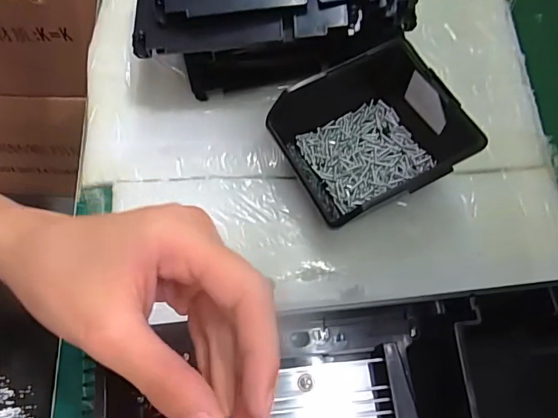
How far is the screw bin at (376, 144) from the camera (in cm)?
36.7
